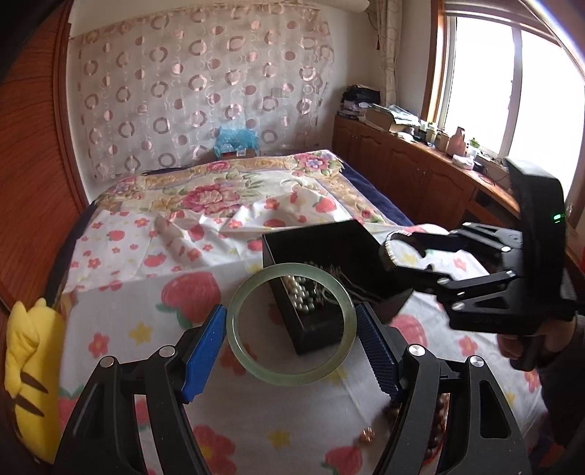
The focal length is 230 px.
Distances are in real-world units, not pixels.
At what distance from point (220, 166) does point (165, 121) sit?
2.884ft

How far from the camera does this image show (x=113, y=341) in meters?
0.181

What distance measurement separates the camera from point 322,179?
3.833 ft

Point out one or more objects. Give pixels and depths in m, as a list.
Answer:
- strawberry-print cloth (153, 311): 0.222 m
- black box (314, 330): 0.170 m

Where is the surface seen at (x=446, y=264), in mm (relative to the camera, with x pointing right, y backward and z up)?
(263, -318, -28)

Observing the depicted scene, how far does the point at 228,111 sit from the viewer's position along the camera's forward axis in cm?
160.8

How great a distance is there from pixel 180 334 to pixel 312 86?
83.81 inches

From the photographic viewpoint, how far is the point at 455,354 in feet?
0.650

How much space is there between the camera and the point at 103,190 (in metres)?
1.440

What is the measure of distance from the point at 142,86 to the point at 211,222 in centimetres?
151.3

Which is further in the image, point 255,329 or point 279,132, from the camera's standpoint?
point 279,132

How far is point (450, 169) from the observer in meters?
1.047

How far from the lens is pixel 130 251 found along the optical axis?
62.7 cm

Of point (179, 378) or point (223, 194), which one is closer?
point (179, 378)

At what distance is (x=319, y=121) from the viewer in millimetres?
1914

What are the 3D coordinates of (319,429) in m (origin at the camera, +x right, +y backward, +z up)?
(0.024, -0.148, -0.158)

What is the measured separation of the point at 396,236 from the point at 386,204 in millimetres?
909

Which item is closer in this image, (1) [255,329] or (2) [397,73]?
(1) [255,329]
